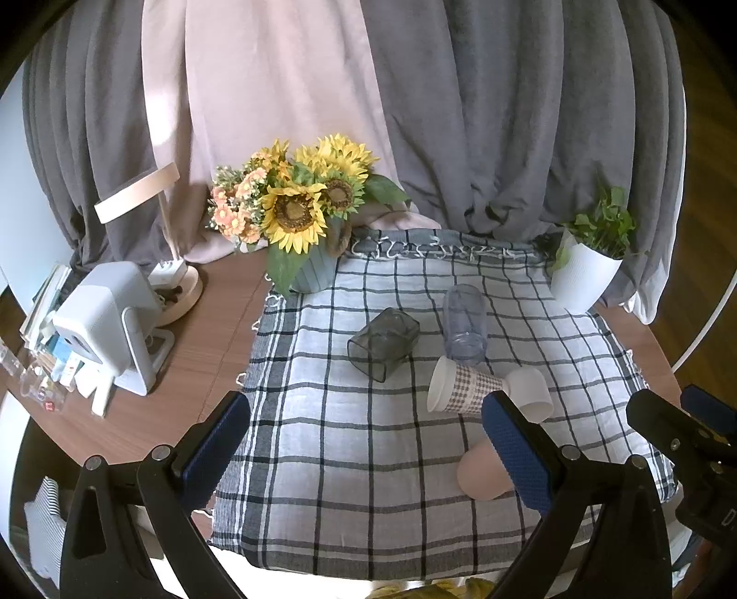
Guess how far point column 208, row 194 is from the lens. Tell me briefly.
Answer: 58.9 centimeters or so.
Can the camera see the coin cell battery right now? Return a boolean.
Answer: False
Using depth, how far is point column 257, row 145 from the pink cup at column 482, row 475? Answer in a sentence. Answer "not visible" if you can't see it.
Answer: My estimate is 60.6 centimeters.
